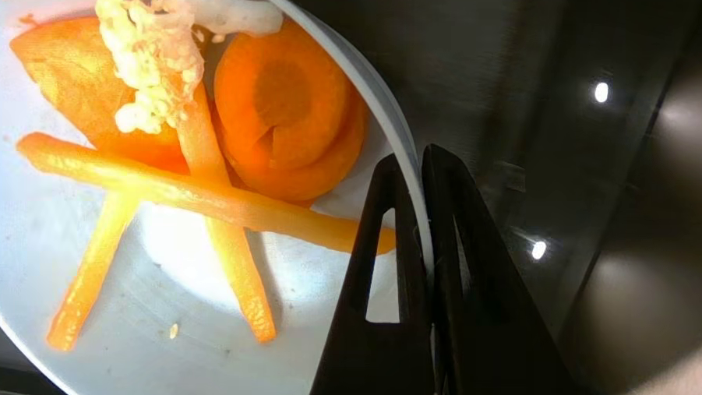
distance the spot at (513, 4) and the spot at (435, 56)
Measure in cm.
3.5 centimetres

What's the as-the-crow-flies distance from the spot at (371, 12) to the spot at (669, 214) in cm?
15.6 centimetres

What's the camera depth reading for the spot at (564, 114) in cm?
20.0 centimetres

